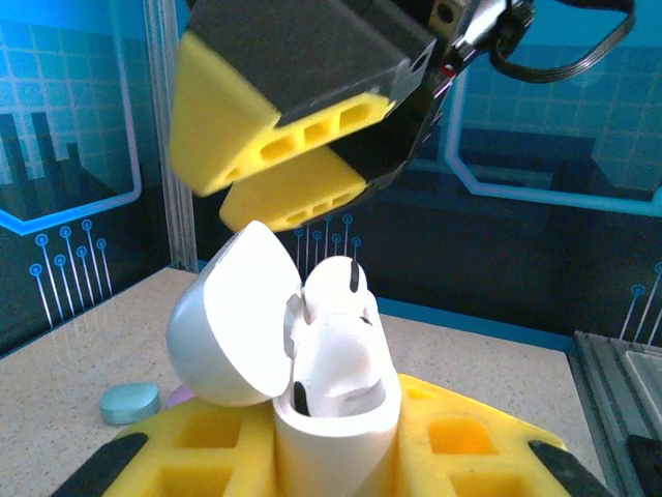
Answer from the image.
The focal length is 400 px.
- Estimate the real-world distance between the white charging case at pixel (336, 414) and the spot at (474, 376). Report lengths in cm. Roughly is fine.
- 51cm.
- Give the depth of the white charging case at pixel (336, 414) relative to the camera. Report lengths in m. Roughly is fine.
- 0.06m.
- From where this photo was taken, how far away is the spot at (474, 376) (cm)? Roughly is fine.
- 52cm.
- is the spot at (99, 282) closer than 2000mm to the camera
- Yes.
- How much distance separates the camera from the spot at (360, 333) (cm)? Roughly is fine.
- 6cm.
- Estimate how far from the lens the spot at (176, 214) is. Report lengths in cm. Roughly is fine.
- 79cm.
